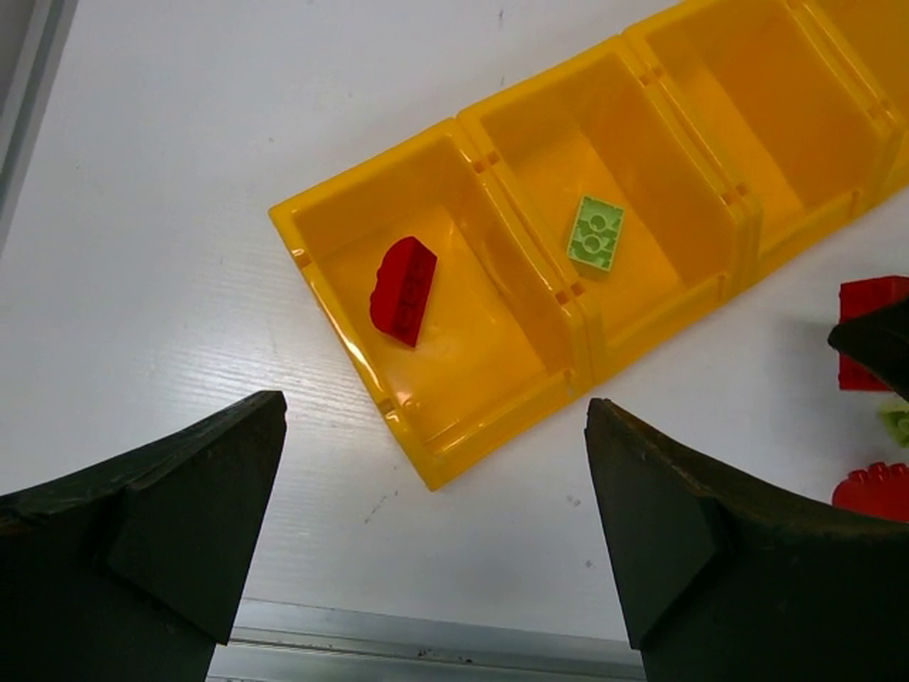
how far sideways is the yellow-green brick at x=595, y=233 from the tool tip
Options: 9.9 centimeters to the right | 9.9 centimeters to the left
9.9 centimeters to the right
By how much, and which way, is the red brick at x=402, y=287 off to the side of the gripper?
Options: 2.7 centimeters to the left | 2.7 centimeters to the right
2.7 centimeters to the left
Along the tool's pointing axis, how far past the tip is the red brick at x=402, y=287?
Options: 6.5 centimeters | 16.4 centimeters | 10.3 centimeters | 4.1 centimeters
16.4 centimeters
